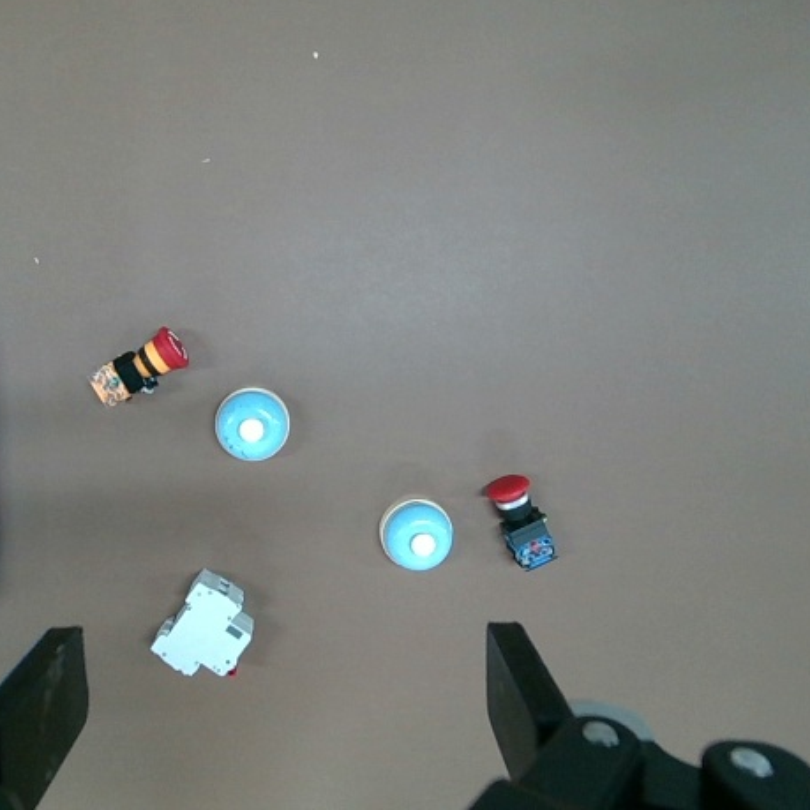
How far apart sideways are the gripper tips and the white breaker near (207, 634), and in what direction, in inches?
left by 3.5 inches
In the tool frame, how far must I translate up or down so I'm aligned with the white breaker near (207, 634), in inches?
down by 7.7 inches
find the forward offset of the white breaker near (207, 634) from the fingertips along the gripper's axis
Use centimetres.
39.4 centimetres
